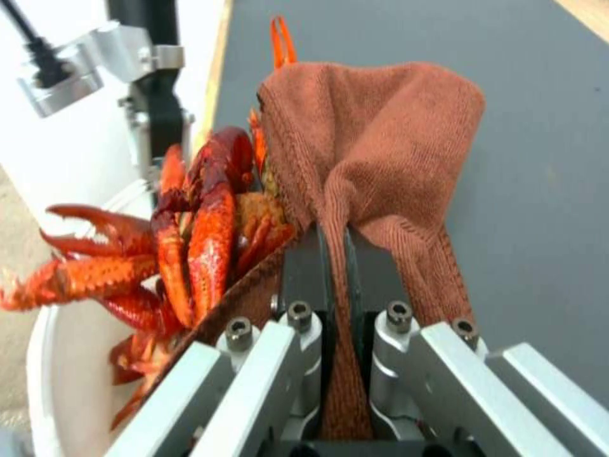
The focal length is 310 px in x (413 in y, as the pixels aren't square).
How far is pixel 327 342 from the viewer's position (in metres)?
0.09

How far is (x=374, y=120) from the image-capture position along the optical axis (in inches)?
7.35

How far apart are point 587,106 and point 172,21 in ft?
1.20

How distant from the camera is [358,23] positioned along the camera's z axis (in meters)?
0.35

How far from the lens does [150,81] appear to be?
0.772ft

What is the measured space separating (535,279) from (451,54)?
21.0cm

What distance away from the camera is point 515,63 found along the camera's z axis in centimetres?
32.1

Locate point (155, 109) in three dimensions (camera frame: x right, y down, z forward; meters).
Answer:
(-0.116, -0.070, 0.241)

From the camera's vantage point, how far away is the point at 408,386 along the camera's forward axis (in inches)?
3.28

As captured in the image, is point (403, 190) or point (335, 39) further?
point (335, 39)

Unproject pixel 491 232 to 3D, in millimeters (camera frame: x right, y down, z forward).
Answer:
(123, 2, 202)

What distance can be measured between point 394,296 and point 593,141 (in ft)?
0.91

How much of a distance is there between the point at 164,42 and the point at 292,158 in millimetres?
154

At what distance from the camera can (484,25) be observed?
364 millimetres

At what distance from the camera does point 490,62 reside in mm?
318

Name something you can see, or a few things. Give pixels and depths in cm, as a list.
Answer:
- towel (374, 146): 16.3 cm

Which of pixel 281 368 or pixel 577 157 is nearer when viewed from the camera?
pixel 281 368

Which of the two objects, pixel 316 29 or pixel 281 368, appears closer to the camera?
pixel 281 368
